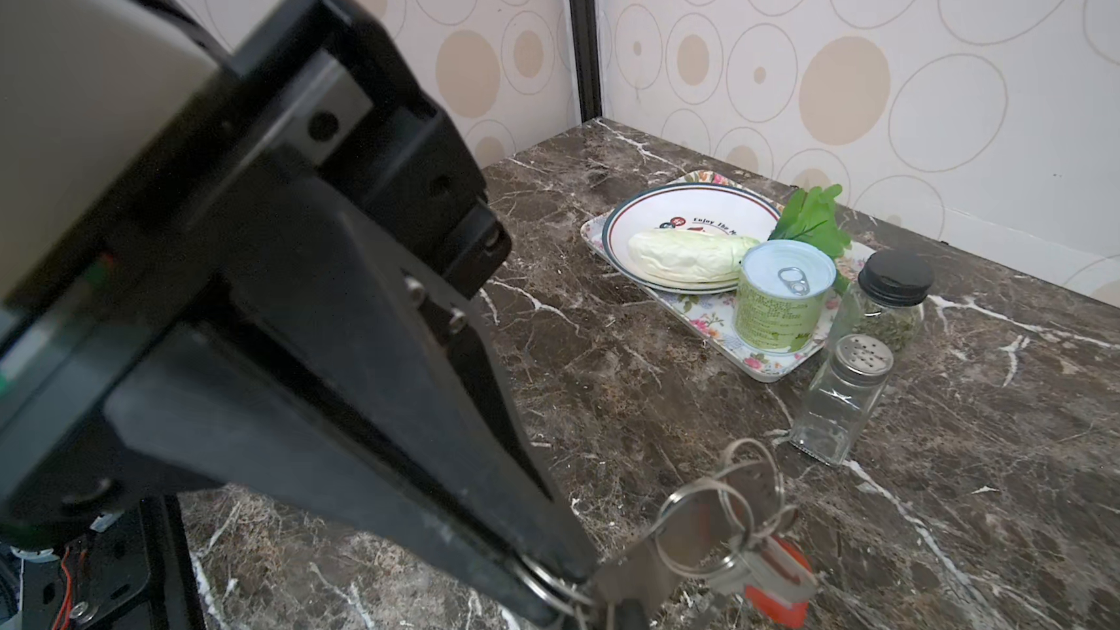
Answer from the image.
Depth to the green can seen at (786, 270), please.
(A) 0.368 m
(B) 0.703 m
A
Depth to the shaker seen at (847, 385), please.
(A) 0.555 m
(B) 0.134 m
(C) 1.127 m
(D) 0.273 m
D
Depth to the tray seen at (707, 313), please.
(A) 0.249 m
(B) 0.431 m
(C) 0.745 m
B
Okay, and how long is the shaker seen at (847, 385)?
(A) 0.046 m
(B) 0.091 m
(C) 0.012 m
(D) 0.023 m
B
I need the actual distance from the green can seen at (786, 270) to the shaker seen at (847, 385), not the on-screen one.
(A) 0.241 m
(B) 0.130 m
B
